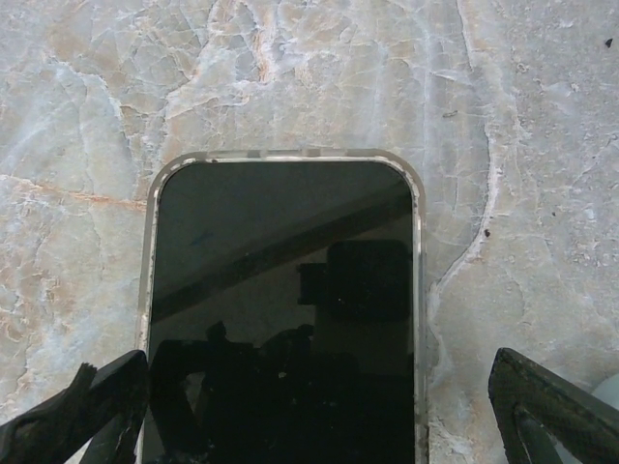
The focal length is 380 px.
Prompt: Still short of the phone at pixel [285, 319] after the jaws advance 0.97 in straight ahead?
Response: No

